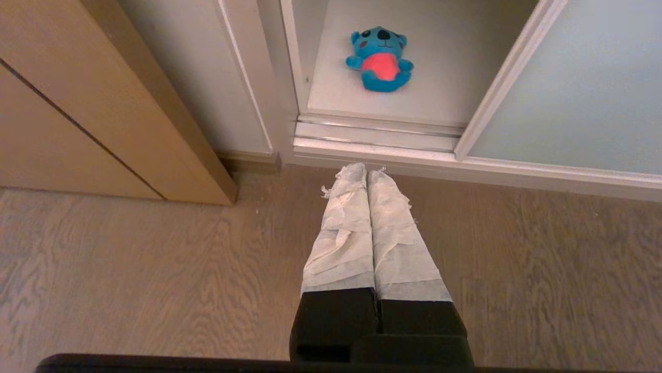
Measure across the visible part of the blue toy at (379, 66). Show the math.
Physical size ~ 15.0 cm
Opposite edges: (371, 29), (385, 91)
Size in the image = sqrt((385 - 371)**2 + (91 - 29)**2) = 64 px
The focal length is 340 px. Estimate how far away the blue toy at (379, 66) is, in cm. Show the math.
Depth = focal length * physical size / size in the image = 340 * 15.0 / 64 = 79.7 cm
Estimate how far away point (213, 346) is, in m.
0.65
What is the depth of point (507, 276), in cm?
66.4
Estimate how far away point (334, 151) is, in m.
0.77
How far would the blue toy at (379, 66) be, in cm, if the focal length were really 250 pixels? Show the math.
Depth = focal length * physical size / size in the image = 250 * 15.0 / 64 = 58.6 cm
